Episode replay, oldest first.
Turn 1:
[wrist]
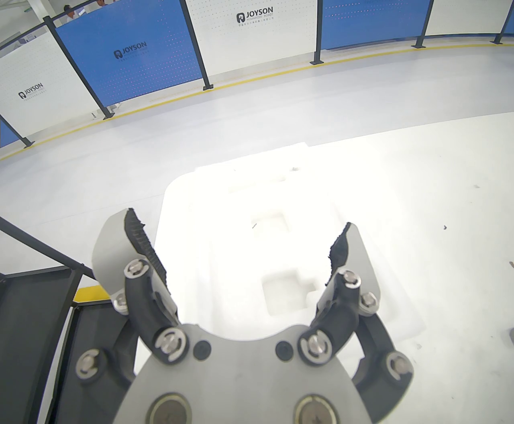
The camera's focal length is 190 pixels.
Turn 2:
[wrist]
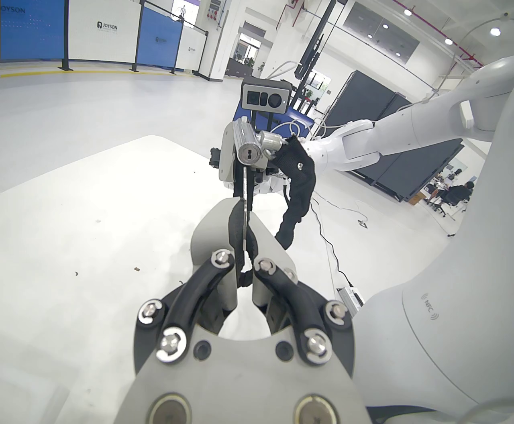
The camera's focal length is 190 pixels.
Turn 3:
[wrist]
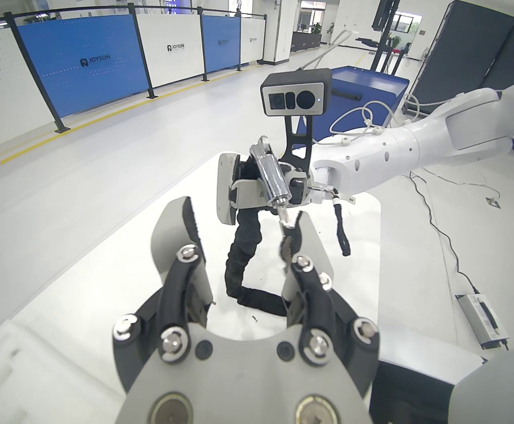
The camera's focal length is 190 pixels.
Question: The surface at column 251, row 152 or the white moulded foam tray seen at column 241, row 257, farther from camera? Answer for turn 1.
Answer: the surface at column 251, row 152

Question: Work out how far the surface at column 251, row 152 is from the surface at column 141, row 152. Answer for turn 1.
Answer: They're about 1.06 m apart.

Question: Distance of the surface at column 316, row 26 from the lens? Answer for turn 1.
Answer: Looks like 2.08 m.

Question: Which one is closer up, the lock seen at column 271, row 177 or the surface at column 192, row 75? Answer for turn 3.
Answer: the lock seen at column 271, row 177

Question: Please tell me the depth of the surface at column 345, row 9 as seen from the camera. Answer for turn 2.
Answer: About 4.49 m from the camera.

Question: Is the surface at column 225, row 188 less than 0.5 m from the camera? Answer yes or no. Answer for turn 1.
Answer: Yes.

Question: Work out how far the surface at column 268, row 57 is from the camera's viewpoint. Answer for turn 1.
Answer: I'd estimate 2.29 m.

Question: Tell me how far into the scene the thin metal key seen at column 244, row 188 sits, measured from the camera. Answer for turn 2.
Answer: Maybe 0.18 m.

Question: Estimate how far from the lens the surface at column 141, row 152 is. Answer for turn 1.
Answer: 1.77 m from the camera.

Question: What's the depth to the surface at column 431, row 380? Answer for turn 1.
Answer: The surface at column 431, row 380 sits about 0.16 m away.

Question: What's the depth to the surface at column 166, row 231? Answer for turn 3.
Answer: Around 0.10 m.

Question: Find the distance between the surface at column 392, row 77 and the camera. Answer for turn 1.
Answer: It's 1.85 m away.

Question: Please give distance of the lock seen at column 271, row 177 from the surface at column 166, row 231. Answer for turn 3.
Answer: That's roughly 0.08 m.

